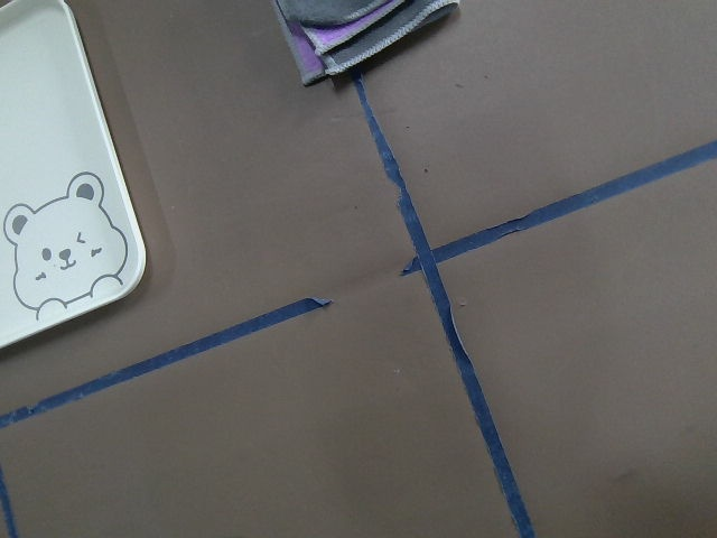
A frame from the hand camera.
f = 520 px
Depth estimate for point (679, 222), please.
Around 32 centimeters.

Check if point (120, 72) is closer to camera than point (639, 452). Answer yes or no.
No.

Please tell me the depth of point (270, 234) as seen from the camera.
Around 38 centimeters.

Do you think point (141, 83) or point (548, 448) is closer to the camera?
Point (548, 448).

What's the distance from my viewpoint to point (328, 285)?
Around 37 centimeters.

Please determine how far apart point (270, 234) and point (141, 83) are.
Around 17 centimeters.

